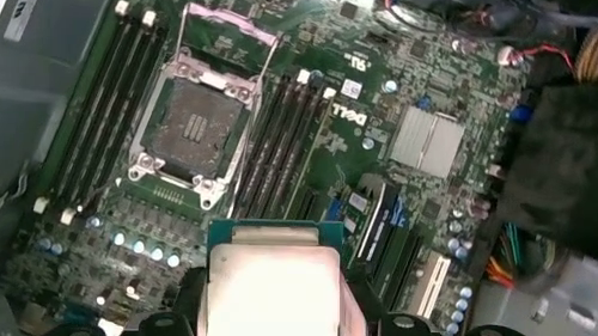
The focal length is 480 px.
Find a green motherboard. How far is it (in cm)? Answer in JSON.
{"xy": [239, 95], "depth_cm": 33.9}
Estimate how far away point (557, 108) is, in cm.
30.2
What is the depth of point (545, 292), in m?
0.286
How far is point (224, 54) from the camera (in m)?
0.345
